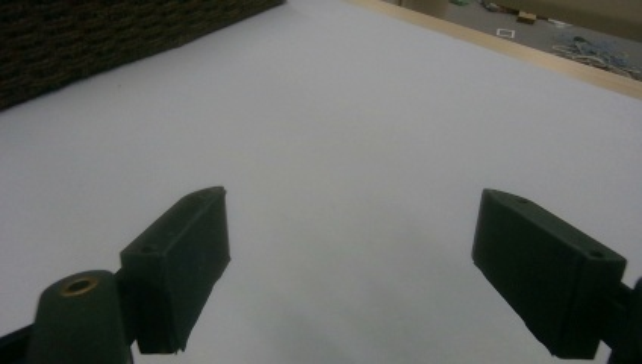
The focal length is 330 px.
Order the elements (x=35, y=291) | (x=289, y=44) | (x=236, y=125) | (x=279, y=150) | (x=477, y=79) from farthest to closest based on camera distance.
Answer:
(x=289, y=44), (x=477, y=79), (x=236, y=125), (x=279, y=150), (x=35, y=291)

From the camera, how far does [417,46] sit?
0.387 m

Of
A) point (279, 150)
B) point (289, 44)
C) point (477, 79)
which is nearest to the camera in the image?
point (279, 150)

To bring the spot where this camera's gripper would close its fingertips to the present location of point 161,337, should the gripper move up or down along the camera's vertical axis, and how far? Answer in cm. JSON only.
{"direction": "down", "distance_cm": 2.6}

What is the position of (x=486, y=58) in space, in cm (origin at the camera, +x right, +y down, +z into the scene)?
(18.8, -13.9, 36.9)

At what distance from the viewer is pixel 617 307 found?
0.065m

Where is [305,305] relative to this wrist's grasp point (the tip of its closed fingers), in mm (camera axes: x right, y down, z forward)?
(-17, 60, 65)

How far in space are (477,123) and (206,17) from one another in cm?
32.3

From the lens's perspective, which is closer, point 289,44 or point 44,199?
point 44,199

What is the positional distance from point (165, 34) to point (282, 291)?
1.059 feet

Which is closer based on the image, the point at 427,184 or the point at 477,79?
the point at 427,184

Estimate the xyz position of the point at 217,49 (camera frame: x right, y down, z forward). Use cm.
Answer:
(-11.7, -15.0, 37.2)

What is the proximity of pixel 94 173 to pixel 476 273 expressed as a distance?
267 mm

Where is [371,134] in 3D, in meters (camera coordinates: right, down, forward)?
(0.043, -0.040, 0.275)

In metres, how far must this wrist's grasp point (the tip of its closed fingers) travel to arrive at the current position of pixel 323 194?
0.117

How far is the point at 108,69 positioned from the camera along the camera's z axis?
0.336 m

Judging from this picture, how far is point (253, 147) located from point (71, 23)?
211 millimetres

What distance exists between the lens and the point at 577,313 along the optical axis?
0.068 metres

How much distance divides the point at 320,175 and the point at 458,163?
108mm

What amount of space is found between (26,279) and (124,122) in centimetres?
14.4

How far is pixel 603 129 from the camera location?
0.285 m

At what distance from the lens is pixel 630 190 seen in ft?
0.782

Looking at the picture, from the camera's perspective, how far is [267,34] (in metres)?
0.400

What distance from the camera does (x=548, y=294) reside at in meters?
0.074

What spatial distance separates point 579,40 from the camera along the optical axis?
74.07 inches

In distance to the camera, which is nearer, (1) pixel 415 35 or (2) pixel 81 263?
(2) pixel 81 263

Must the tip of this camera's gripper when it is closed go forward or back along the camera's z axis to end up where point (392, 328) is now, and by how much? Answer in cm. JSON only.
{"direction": "forward", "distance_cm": 5.8}
